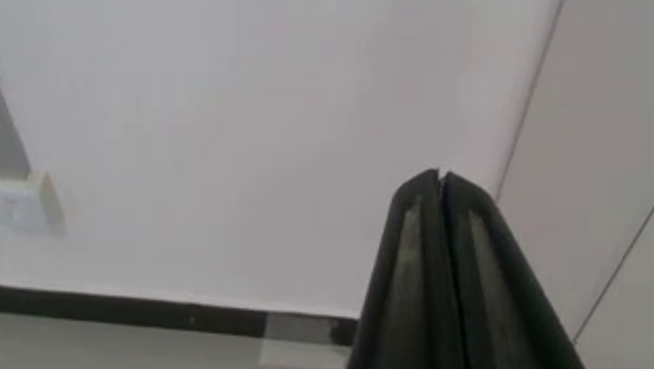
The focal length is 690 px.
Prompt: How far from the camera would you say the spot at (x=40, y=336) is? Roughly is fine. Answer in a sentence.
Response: The distance between the lens and the spot at (x=40, y=336) is 1.04 m.

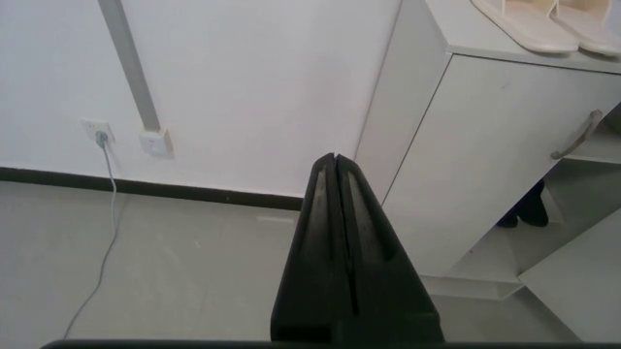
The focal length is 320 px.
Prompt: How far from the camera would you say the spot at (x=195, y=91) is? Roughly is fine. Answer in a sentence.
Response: The distance between the lens and the spot at (x=195, y=91) is 0.80 m.

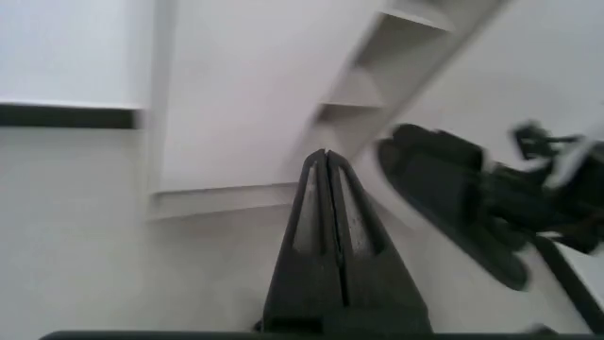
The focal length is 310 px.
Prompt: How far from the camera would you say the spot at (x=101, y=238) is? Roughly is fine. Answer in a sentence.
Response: The distance between the lens and the spot at (x=101, y=238) is 0.71 m.

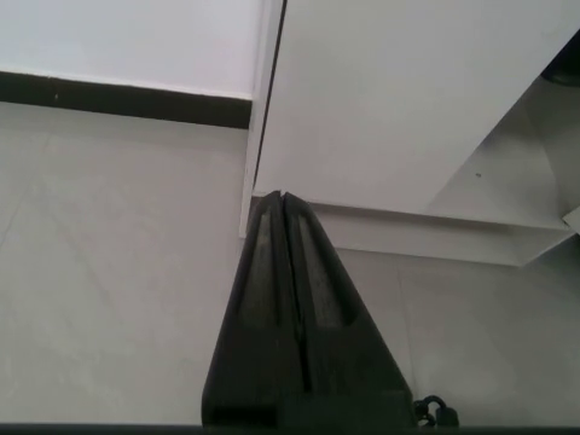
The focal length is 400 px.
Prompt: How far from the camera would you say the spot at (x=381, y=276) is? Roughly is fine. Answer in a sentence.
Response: The distance between the lens and the spot at (x=381, y=276) is 0.73 m.

